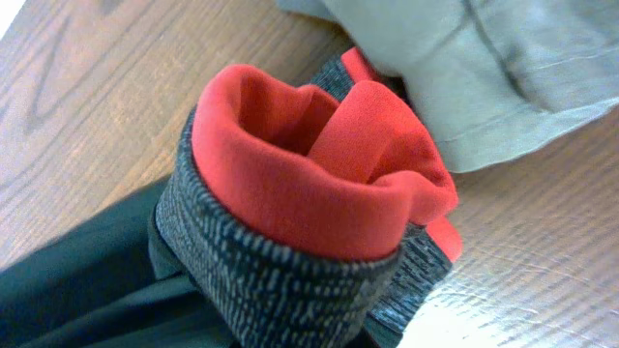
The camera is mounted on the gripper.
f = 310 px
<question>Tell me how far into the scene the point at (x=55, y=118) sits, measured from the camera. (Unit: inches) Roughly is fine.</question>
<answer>11</answer>
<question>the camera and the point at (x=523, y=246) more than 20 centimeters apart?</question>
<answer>No</answer>
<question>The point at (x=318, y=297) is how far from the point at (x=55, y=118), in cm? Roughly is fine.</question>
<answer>32</answer>
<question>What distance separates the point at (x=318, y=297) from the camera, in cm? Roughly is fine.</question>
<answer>6</answer>
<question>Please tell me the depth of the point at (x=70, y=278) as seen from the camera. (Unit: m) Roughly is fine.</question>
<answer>0.22</answer>
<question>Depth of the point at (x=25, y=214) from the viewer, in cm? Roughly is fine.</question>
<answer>29</answer>
